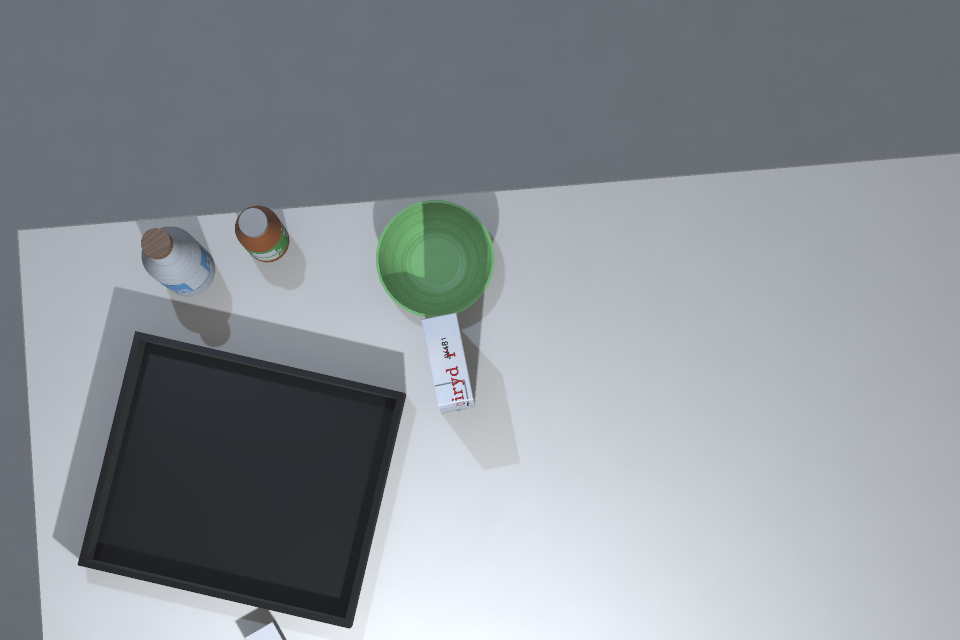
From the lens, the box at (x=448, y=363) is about 2.12 metres away.
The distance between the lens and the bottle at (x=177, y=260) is 2.12 metres.
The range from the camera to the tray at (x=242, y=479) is 2.27 metres.
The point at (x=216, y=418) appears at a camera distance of 2.27 metres.
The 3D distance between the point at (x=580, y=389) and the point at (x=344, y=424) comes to 0.27 metres.
